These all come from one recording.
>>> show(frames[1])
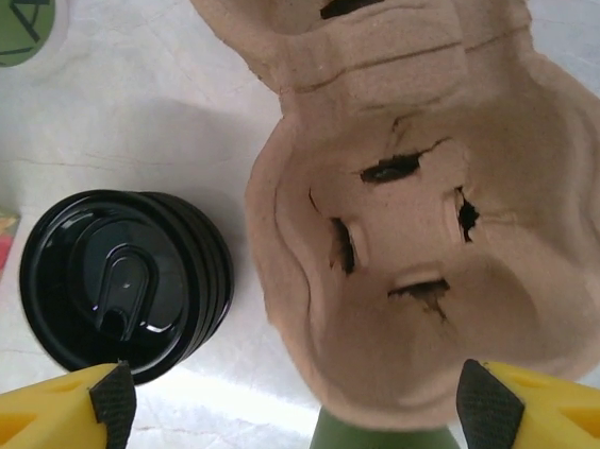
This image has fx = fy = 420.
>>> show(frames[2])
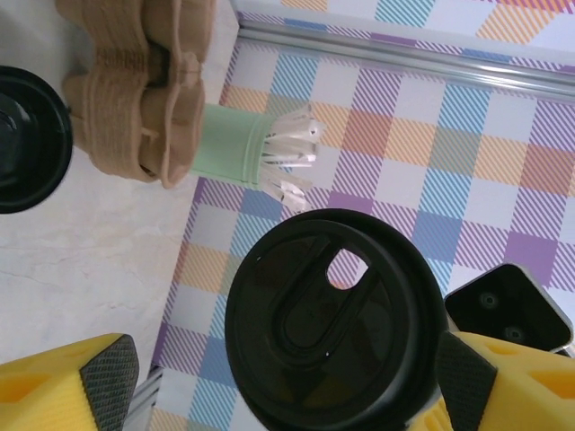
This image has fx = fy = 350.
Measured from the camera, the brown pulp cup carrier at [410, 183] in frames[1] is 16 cm away.
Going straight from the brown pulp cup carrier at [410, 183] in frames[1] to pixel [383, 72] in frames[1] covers 6 cm.
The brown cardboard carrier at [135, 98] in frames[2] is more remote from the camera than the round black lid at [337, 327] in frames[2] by 15 cm.
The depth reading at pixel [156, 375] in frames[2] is 71 cm.
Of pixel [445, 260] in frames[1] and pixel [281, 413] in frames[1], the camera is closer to pixel [445, 260] in frames[1].
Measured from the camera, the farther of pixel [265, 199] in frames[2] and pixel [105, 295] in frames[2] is pixel [265, 199] in frames[2].
